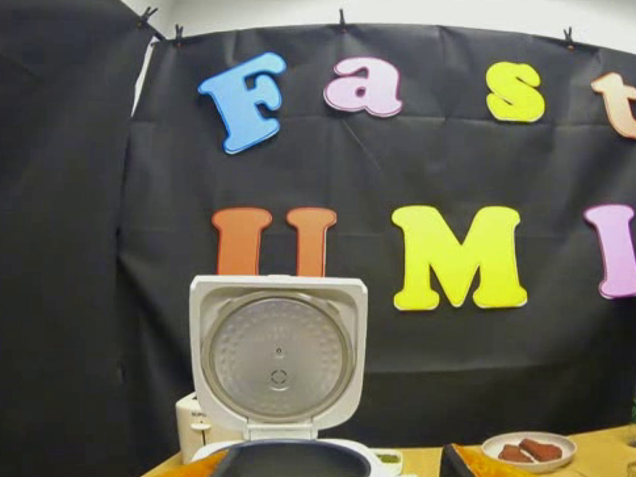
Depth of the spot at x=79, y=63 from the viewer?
From the viewpoint of this photo, the spot at x=79, y=63 is 86.8cm away.

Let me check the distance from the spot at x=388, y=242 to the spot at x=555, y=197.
The segment joining the spot at x=388, y=242 and the spot at x=555, y=197 has a length of 49.4cm.

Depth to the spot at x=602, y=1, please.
The estimated depth of the spot at x=602, y=1 from the camera is 138.4cm.

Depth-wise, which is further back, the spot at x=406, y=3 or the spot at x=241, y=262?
Looking at the spot at x=406, y=3 and the spot at x=241, y=262, the one further back is the spot at x=406, y=3.

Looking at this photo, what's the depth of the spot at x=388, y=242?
The distance from the camera to the spot at x=388, y=242 comes out to 104.9cm.

